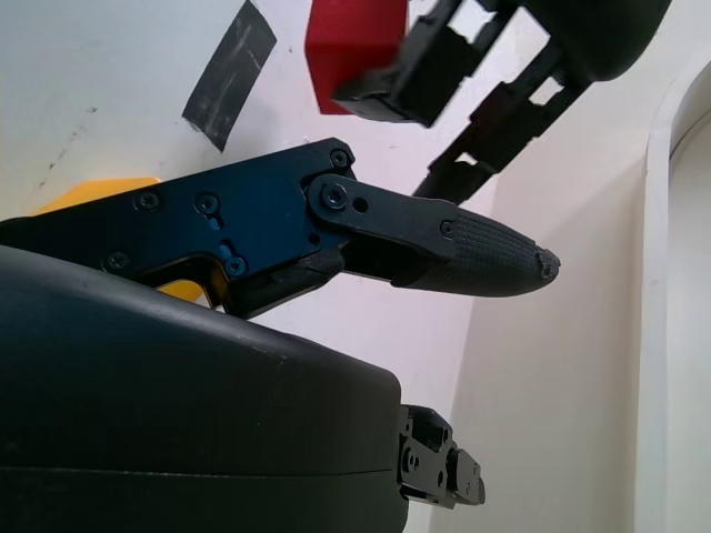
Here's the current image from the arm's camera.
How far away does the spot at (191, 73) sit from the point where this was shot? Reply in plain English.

The range from the camera to the spot at (191, 73) is 208 millimeters.

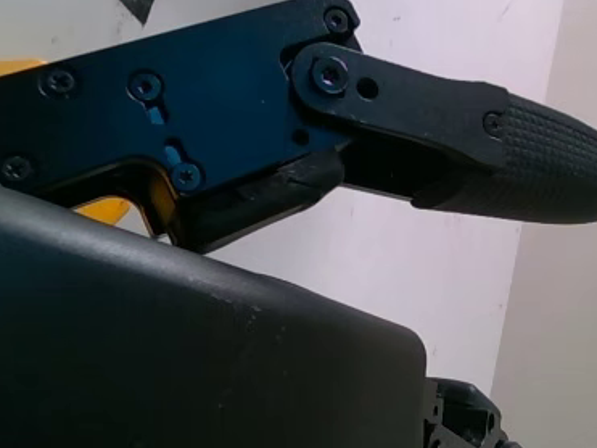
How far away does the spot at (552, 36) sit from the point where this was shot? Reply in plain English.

The range from the camera to the spot at (552, 36) is 759 millimeters.

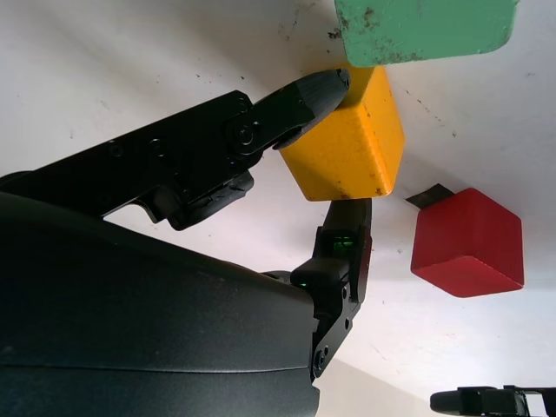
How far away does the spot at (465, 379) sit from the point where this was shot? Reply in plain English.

The range from the camera to the spot at (465, 379) is 566 millimeters.

